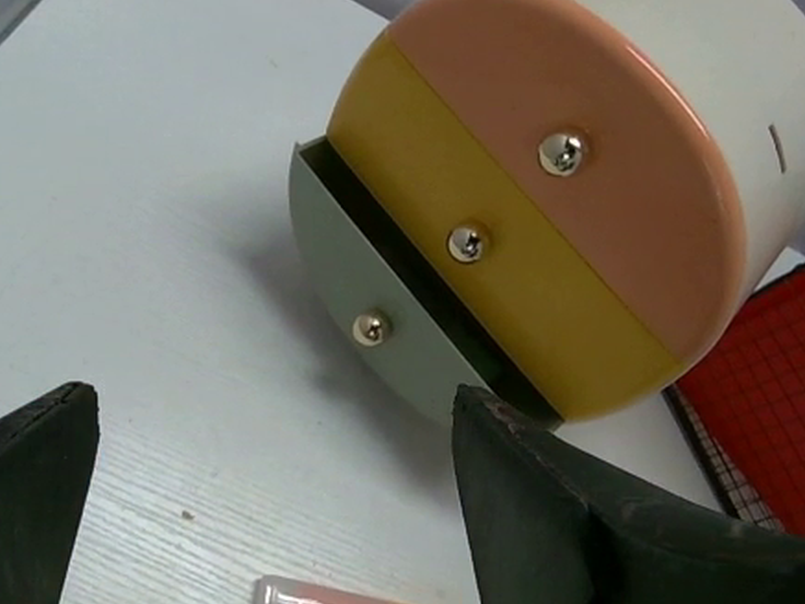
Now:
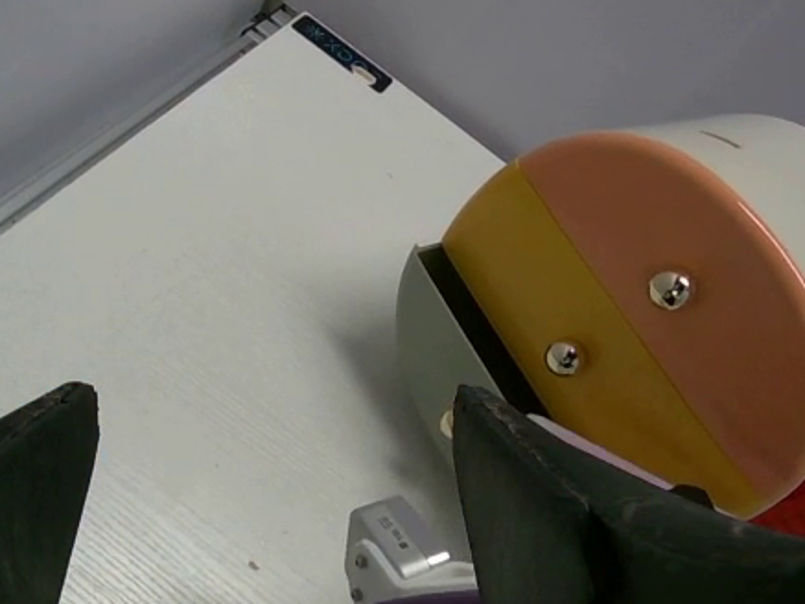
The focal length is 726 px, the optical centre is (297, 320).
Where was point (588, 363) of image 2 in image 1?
[492, 245]
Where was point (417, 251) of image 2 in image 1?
[298, 150]
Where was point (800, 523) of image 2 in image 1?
[735, 355]
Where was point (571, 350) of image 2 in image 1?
[473, 234]
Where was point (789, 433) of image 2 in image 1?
[702, 289]
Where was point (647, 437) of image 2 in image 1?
[564, 312]
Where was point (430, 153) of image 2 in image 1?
[314, 30]
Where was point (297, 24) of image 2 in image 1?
out of view
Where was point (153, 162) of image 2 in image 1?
[2, 99]
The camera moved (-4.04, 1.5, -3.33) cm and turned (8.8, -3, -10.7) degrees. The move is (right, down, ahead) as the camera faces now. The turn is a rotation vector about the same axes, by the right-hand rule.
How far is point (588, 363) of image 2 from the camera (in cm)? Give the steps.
Match in image 1: (492, 245)
Lens distortion: small
Corrected for the turn = (492, 245) rotated by (-8.8, 3, 10.7) degrees = (533, 398)
Disparity in x = 533 - 588 = -55 px
Pixels from centre = 533 - 297 = 236 px
Depth = (focal length * move right - pixels from centre * move ahead) / disparity = (726 * (-4.04) - 236 * (-3.33)) / (-55) = (-2933.04 - (-785.88)) / (-55) = -2147.16 / (-55) = 39.0 cm
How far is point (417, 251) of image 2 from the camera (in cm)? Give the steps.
Match in image 1: (298, 150)
Lens distortion: small
Corrected for the turn = (298, 150) rotated by (-8.8, 3, 10.7) degrees = (356, 270)
Disparity in x = 356 - 417 = -61 px
Pixels from centre = 356 - 297 = 59 px
Depth = (focal length * move right - pixels from centre * move ahead) / disparity = (726 * (-4.04) - 59 * (-3.33)) / (-61) = (-2933.04 - (-196.47)) / (-61) = -2736.57 / (-61) = 44.9 cm
